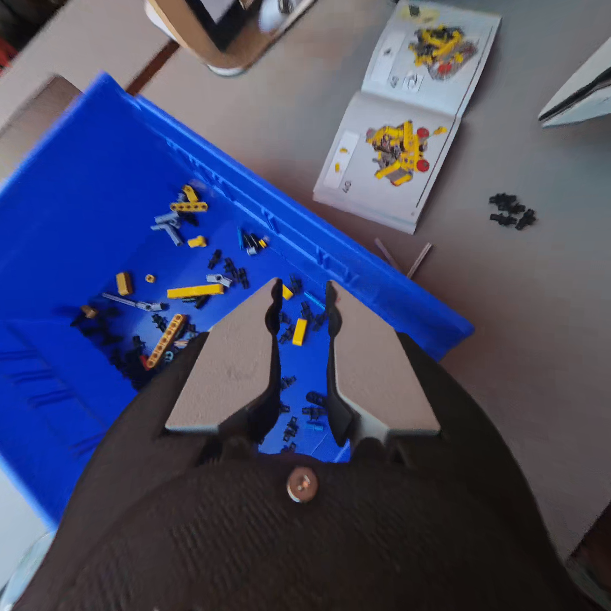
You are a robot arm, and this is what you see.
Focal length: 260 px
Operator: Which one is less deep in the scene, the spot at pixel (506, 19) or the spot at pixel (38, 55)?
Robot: The spot at pixel (506, 19)
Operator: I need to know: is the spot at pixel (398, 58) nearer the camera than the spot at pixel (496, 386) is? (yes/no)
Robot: No
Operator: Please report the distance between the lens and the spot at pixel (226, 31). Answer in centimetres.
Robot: Approx. 19 centimetres
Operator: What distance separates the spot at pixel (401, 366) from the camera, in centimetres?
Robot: Approx. 8 centimetres
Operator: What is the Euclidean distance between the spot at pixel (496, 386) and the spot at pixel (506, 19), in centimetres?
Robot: Approx. 35 centimetres
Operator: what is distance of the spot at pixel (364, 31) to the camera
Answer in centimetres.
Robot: Approx. 27 centimetres
